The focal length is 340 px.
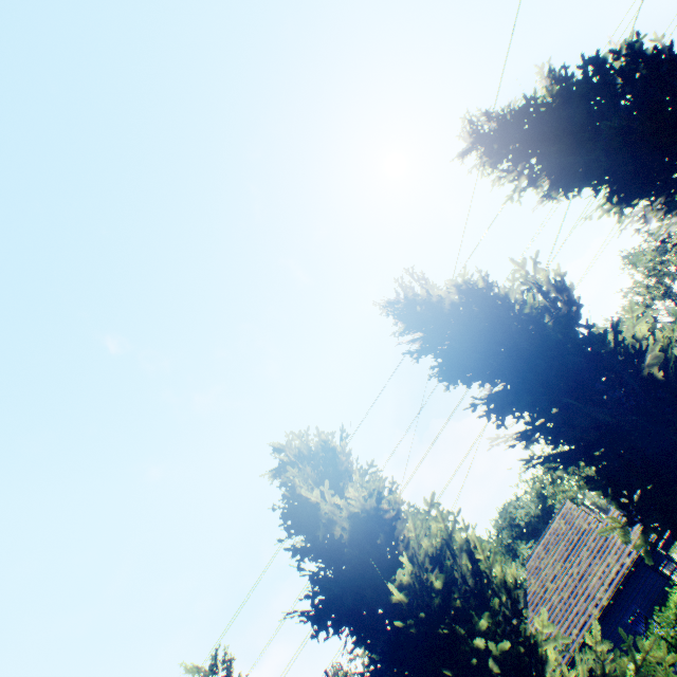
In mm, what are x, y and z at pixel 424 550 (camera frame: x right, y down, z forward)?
(1671, 4112, 6562)

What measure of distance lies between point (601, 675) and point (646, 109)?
387 inches

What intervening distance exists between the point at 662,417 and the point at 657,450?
53 cm

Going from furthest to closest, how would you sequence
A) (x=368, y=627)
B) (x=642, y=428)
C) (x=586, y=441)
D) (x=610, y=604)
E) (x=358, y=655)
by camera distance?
1. (x=358, y=655)
2. (x=610, y=604)
3. (x=368, y=627)
4. (x=586, y=441)
5. (x=642, y=428)

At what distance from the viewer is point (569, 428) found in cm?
595

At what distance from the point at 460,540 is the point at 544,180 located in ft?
30.4

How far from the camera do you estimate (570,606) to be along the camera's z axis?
2047 centimetres

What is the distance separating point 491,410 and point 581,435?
1562mm

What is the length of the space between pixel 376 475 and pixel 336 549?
6.23 ft

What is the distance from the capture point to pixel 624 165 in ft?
23.2

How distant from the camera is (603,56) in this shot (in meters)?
7.15

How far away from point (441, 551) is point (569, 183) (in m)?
8.62

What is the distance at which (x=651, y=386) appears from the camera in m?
5.77

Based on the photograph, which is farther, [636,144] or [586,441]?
[636,144]

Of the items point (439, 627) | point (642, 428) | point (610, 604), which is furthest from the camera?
point (610, 604)

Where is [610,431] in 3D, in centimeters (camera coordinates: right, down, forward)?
(464, 158, 576)

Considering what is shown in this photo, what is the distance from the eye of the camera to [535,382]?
20.5 feet

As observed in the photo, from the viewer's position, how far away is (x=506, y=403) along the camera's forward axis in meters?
6.81

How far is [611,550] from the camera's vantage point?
795 inches

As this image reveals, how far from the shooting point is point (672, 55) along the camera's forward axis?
6.75 metres

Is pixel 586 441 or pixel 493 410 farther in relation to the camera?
pixel 493 410

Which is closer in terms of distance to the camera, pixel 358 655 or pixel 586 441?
pixel 586 441

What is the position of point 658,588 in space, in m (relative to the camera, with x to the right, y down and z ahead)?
(17.06, 13.34, 18.05)
